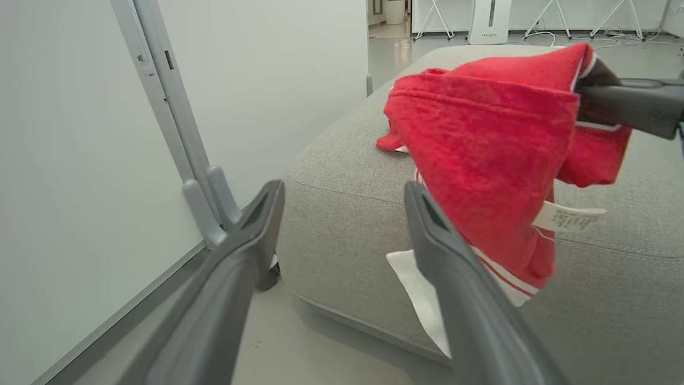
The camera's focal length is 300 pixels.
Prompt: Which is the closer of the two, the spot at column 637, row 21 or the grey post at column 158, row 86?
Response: The grey post at column 158, row 86 sits closer.

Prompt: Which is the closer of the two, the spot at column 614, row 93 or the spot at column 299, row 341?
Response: The spot at column 614, row 93 sits closer.

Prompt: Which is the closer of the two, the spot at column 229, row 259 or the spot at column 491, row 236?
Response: The spot at column 229, row 259 sits closer.

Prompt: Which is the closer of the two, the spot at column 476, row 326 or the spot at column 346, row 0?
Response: The spot at column 476, row 326 sits closer.

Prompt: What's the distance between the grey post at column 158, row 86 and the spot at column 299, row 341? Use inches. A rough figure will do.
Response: ~22 in

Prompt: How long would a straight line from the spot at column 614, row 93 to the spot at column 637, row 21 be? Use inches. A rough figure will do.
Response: roughly 155 in

